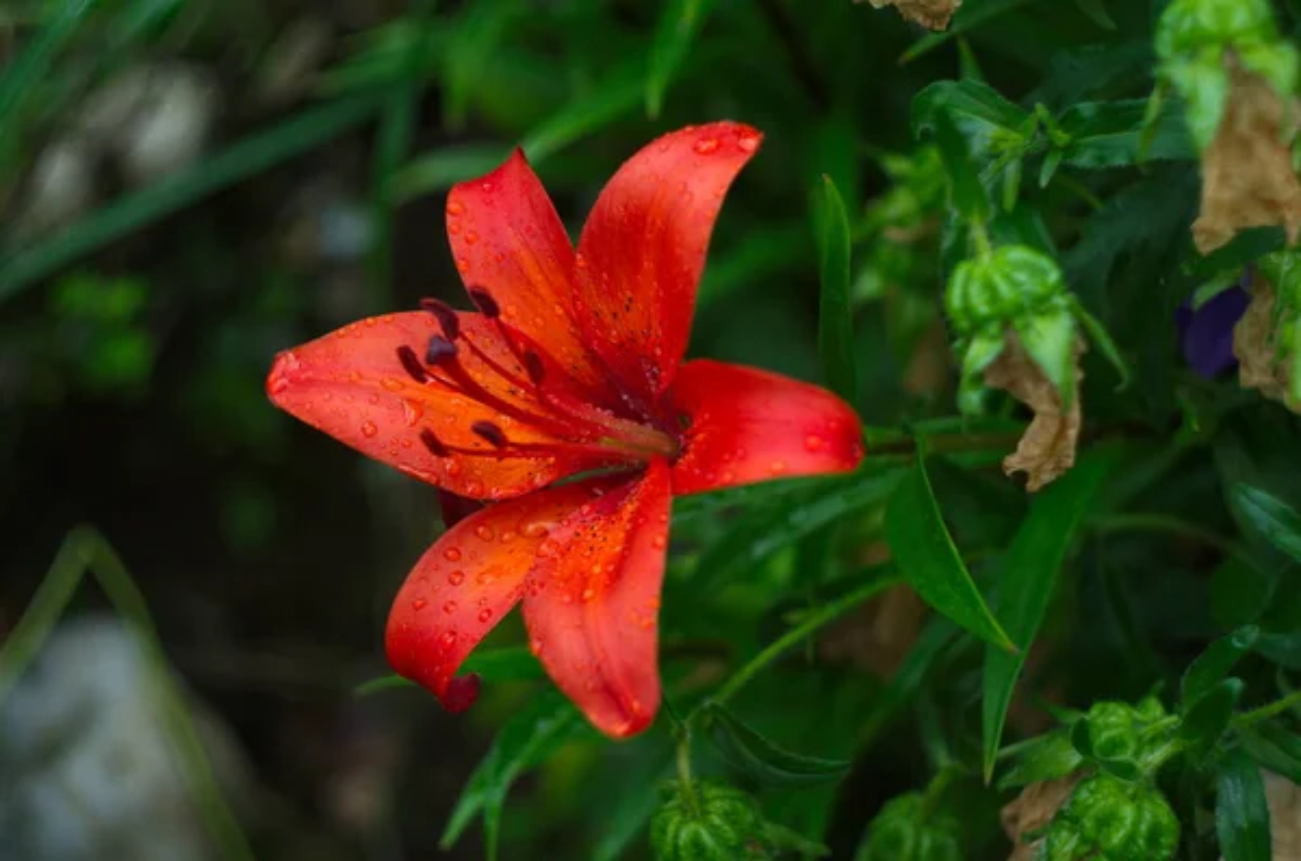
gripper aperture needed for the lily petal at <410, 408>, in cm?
Around 3.3 centimeters

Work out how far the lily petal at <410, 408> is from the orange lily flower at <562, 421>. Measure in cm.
Around 3.2 centimeters

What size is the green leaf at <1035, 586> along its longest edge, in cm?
Around 7.1 centimeters

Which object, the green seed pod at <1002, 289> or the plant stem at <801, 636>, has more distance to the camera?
The plant stem

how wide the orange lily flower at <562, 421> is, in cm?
Around 12.0 centimeters

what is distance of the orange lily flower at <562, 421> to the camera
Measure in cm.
Around 49.9 centimeters

